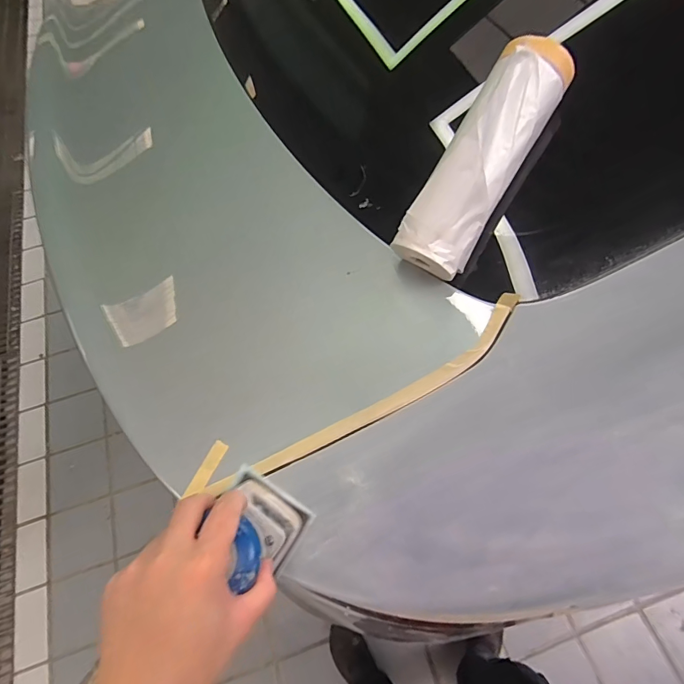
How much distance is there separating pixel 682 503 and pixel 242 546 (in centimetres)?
39.7

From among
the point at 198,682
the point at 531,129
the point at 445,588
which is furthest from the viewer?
the point at 445,588

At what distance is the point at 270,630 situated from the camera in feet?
3.868

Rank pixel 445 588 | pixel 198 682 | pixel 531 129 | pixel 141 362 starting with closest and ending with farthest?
pixel 198 682 → pixel 531 129 → pixel 445 588 → pixel 141 362

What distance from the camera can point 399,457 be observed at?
376mm

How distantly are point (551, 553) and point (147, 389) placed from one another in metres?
0.427

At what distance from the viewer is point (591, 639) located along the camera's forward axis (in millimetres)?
1224

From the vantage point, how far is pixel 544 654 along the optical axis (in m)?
1.247

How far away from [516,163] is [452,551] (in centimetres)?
34.5

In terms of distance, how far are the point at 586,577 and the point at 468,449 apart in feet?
0.539

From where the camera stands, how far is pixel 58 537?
4.402 ft

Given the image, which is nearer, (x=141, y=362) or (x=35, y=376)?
(x=141, y=362)

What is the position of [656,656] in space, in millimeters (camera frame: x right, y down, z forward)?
(898, 902, 1193)

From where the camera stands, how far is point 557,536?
380mm

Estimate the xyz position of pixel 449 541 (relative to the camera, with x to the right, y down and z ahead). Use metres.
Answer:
(0.097, 0.181, 0.372)

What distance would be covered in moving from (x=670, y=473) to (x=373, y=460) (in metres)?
0.273

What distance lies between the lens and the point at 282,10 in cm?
57.9

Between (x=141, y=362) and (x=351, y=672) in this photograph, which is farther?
(x=351, y=672)

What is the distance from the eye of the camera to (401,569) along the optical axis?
381mm

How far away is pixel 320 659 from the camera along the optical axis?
3.758ft

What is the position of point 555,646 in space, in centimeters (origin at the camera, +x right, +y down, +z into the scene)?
(64.0, 91.6, 124.3)

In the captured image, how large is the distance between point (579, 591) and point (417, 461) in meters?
0.193
